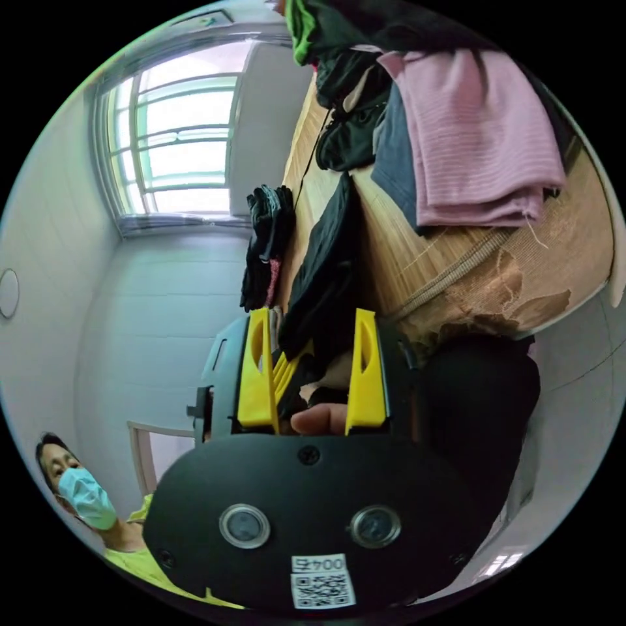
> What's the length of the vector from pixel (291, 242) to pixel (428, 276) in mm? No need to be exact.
877 mm
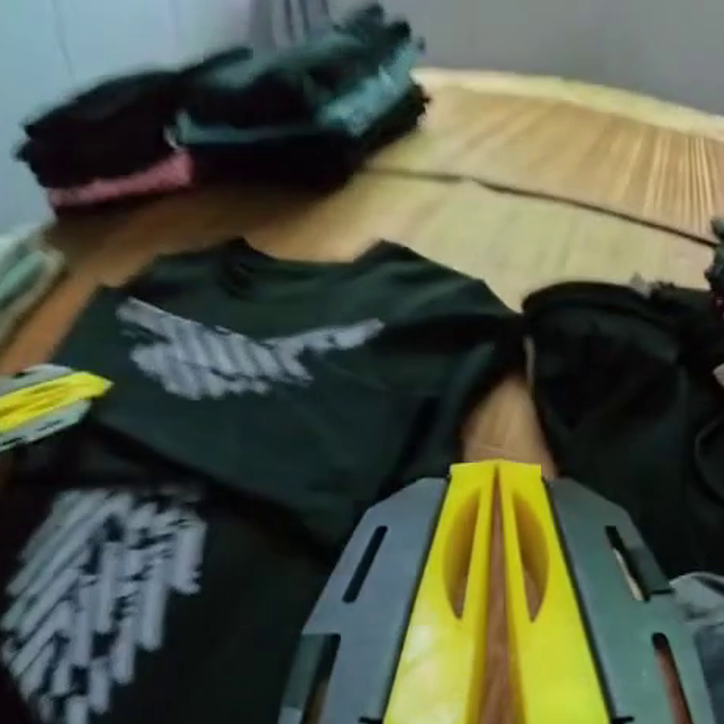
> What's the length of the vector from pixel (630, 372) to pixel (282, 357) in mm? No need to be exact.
311 mm
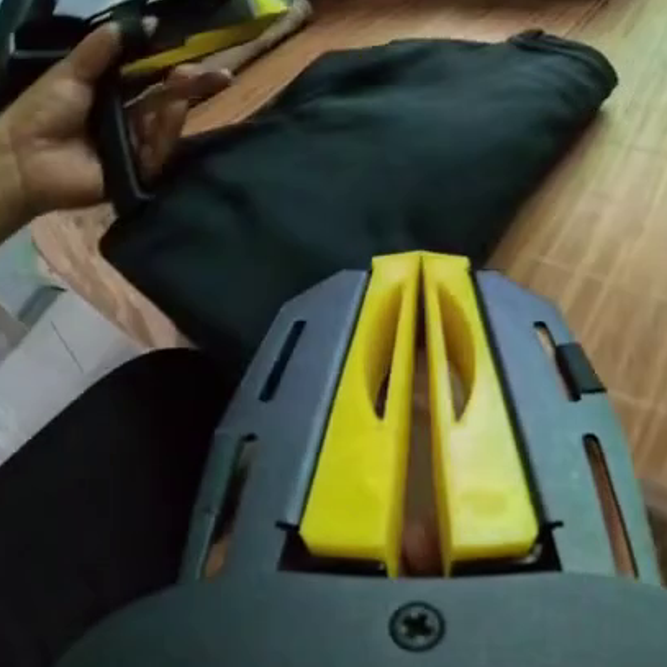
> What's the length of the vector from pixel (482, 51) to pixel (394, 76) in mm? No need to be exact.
91 mm
